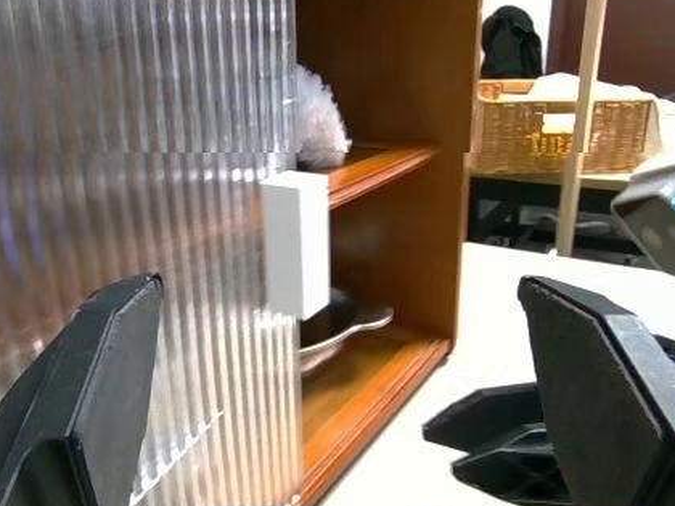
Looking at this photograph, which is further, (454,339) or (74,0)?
(454,339)

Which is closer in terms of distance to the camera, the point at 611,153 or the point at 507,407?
the point at 507,407

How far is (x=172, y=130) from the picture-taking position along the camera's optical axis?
0.20 meters

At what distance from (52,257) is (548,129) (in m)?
1.01

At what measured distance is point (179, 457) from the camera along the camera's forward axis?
0.22m

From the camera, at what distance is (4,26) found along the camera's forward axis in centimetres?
14.2

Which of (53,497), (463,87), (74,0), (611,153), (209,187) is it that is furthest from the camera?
(611,153)

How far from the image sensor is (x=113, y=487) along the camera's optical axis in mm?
78

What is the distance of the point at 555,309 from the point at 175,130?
13.7 cm

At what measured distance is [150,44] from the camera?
0.18 meters

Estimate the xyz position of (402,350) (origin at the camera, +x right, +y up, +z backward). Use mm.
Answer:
(48, -73, -471)

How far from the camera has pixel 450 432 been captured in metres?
0.24

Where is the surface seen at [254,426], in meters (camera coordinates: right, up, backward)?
(-0.035, -0.073, -0.263)

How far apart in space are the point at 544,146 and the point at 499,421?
0.92 m

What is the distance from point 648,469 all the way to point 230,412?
19.5 centimetres

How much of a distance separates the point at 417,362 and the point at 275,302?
237mm

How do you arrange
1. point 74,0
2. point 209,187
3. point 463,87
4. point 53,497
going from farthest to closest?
point 463,87
point 209,187
point 74,0
point 53,497

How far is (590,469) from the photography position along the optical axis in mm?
87

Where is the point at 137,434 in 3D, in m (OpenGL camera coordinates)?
(-0.029, -0.027, -0.091)

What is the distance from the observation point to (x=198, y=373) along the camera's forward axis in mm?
229

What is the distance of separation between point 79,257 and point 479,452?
5.97 inches

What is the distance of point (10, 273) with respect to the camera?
0.508 ft

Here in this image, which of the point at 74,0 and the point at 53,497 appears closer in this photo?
the point at 53,497
